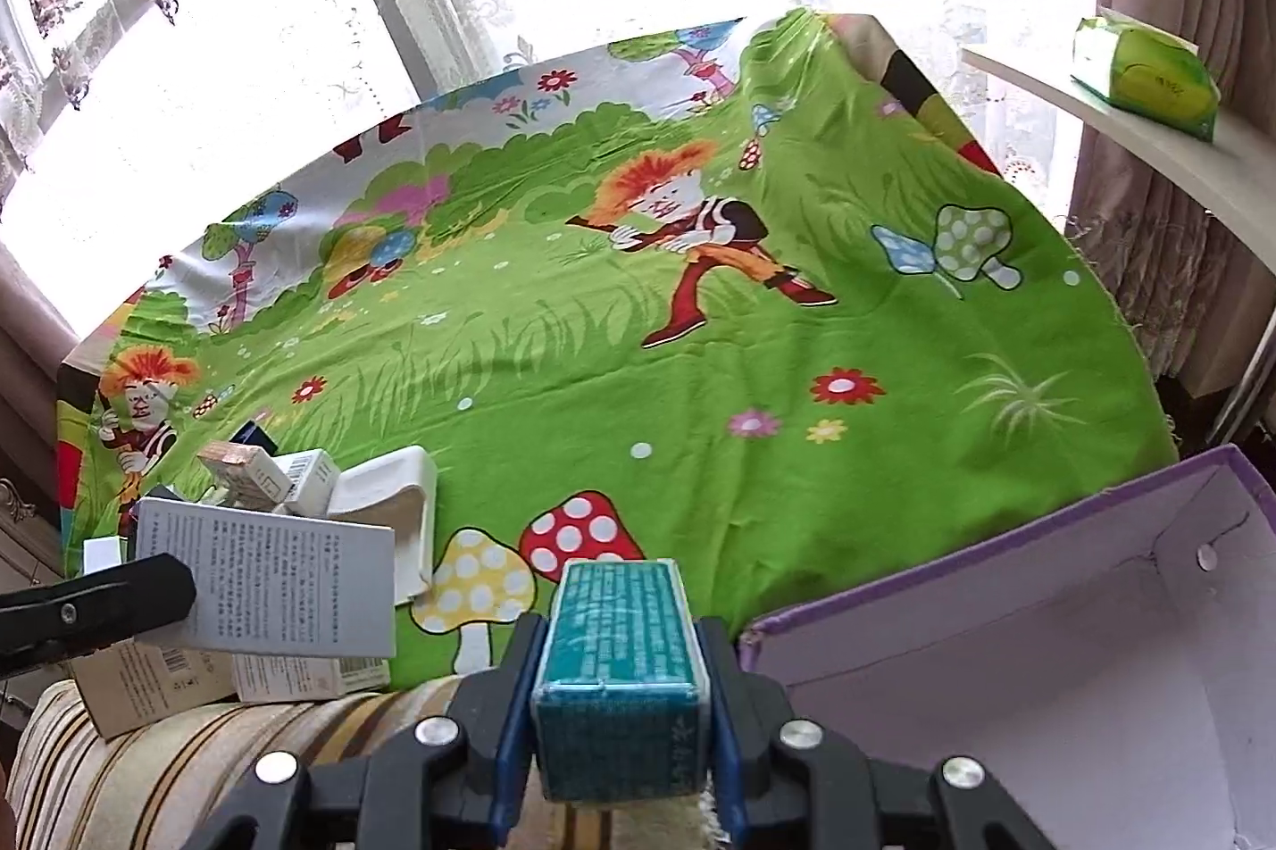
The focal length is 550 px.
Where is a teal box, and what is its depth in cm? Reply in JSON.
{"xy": [620, 680], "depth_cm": 8.9}
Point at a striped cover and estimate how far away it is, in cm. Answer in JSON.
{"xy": [228, 770], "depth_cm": 13.9}
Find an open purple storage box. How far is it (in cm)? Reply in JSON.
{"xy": [1062, 689], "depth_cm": 19.5}
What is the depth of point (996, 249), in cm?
24.5
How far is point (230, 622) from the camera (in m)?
0.12
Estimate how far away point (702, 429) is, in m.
0.26
